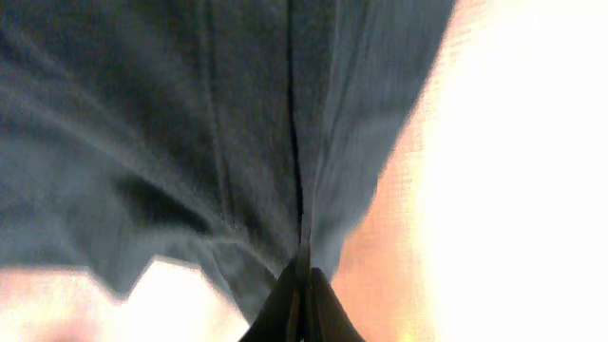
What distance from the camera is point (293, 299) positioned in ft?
0.233

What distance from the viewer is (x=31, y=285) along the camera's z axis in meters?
0.245

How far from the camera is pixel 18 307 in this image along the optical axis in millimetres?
269

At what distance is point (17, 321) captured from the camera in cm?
28.6

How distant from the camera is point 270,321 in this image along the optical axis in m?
0.060
